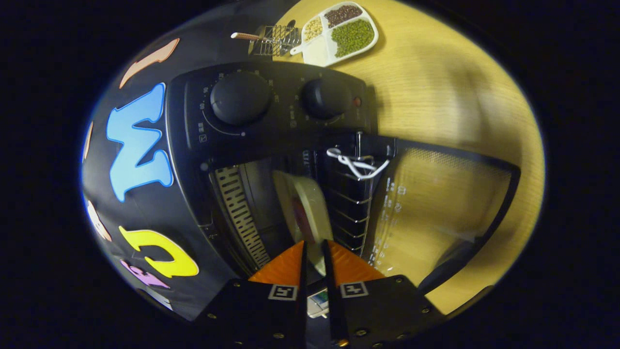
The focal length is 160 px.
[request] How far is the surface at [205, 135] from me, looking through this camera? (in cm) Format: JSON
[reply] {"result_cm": 7.1}
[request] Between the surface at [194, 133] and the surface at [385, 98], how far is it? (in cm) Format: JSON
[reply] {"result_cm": 17.4}
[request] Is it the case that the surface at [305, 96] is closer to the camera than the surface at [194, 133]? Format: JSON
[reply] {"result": false}
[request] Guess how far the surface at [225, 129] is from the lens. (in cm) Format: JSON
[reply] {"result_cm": 7.6}
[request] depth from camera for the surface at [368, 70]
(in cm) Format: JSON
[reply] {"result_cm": 12.9}
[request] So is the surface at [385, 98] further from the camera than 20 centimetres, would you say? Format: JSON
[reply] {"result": false}
